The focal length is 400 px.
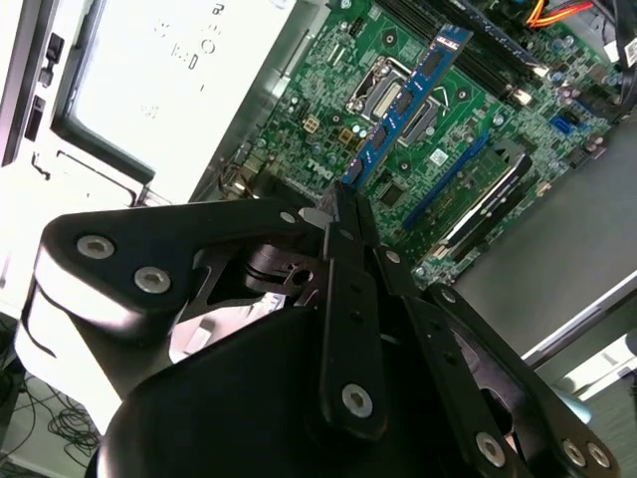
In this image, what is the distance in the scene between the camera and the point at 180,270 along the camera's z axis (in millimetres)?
78

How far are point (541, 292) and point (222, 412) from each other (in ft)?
0.998

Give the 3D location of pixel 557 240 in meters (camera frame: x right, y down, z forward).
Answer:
(0.194, 0.003, 0.315)

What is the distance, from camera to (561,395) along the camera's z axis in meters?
0.469

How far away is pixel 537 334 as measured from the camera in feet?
0.912

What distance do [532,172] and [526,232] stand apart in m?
0.053

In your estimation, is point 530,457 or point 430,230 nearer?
point 530,457

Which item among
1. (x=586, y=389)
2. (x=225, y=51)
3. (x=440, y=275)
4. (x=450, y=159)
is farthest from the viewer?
(x=586, y=389)

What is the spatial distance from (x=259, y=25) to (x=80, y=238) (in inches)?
5.87

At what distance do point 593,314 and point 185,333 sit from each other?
1.357 ft

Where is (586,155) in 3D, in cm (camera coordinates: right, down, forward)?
(22.7, -6.8, 32.8)

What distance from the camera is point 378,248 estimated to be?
12.8 centimetres

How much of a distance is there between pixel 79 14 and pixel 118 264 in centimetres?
16.7

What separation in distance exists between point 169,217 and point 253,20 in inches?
5.28

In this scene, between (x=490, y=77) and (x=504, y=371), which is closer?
(x=504, y=371)

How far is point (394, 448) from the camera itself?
2.65 inches

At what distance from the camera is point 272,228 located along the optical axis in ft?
0.341

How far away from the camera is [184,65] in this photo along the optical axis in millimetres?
194

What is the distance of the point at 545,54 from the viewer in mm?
303

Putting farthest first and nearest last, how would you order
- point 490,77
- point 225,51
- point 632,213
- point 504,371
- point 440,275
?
1. point 440,275
2. point 490,77
3. point 632,213
4. point 225,51
5. point 504,371

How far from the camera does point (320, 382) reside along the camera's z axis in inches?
2.56

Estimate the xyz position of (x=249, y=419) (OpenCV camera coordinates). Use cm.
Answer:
(-1.1, 2.9, 6.1)

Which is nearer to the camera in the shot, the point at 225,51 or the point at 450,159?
the point at 225,51
